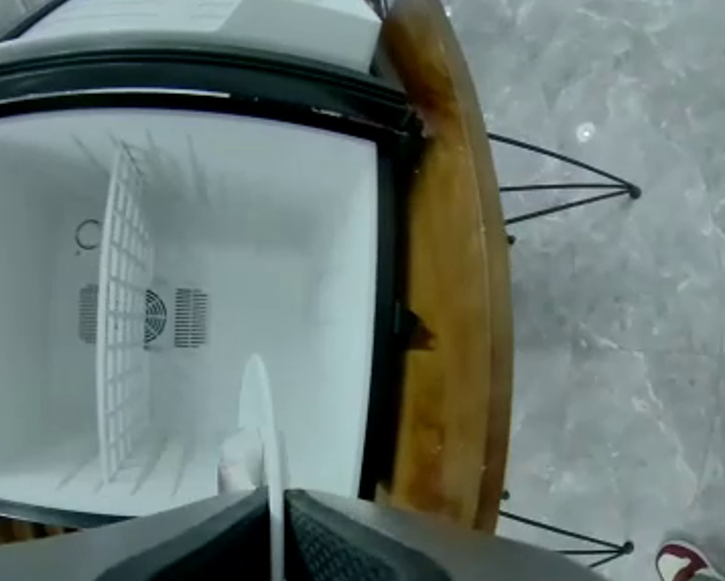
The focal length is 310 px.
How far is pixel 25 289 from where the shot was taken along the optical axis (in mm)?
248

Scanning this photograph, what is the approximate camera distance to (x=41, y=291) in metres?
0.275

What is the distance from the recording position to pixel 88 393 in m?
0.306

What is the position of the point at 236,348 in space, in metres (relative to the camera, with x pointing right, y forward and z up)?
(-0.176, 0.403, -0.081)

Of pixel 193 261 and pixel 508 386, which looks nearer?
pixel 508 386

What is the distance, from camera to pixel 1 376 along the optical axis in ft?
0.645

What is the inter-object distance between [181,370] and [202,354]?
0.038 meters

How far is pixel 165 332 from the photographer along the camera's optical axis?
36.0 centimetres

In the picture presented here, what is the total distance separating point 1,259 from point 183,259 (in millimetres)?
246

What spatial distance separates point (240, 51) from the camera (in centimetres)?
23.7

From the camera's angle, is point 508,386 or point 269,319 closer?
point 508,386

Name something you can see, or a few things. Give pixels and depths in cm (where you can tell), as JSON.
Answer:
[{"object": "wire shelf", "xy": [118, 313]}, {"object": "plate", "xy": [277, 555]}, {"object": "fridge", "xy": [161, 301], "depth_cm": 36.3}]

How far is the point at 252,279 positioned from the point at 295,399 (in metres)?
0.188

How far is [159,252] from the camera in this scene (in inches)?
14.52

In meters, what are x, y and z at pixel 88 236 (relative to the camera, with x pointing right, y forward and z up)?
(-0.389, 0.334, 0.096)

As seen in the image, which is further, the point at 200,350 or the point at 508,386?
the point at 200,350

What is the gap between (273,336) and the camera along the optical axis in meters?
0.427

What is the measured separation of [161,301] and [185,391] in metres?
0.134
